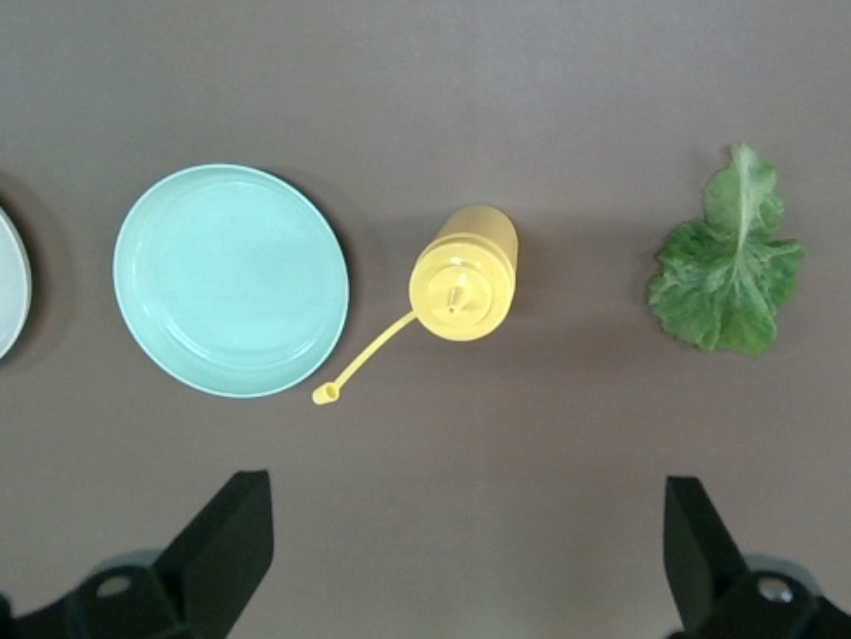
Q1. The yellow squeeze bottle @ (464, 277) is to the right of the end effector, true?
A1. no

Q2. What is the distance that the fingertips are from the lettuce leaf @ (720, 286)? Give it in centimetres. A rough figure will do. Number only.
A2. 41

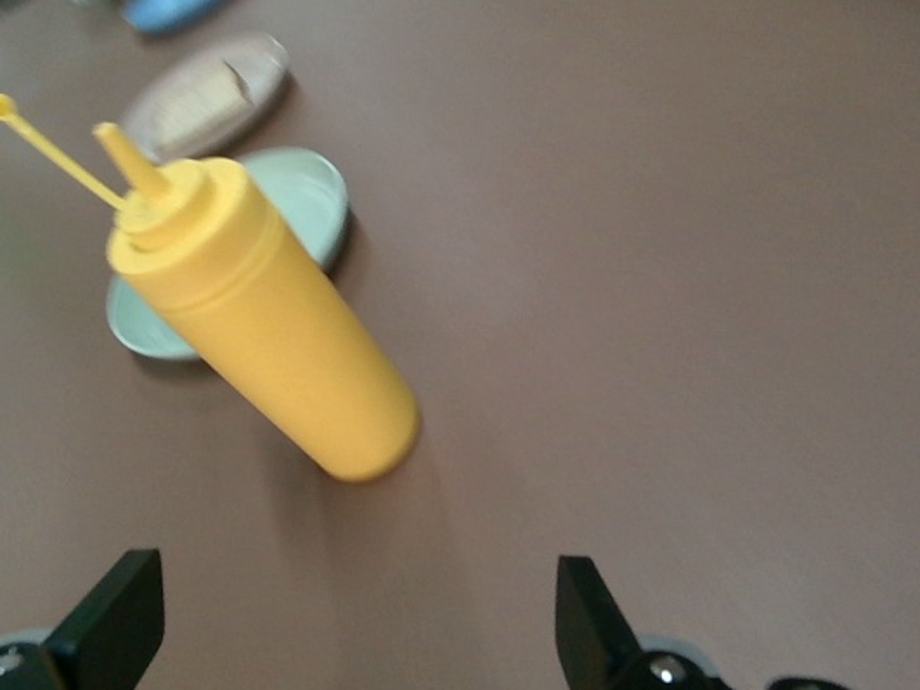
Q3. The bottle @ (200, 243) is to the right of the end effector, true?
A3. no

